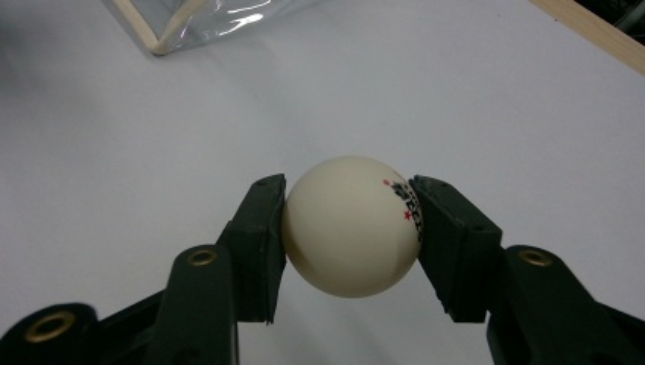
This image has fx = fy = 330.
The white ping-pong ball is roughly 0.034 m across.
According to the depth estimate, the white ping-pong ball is 0.073 m from the camera.
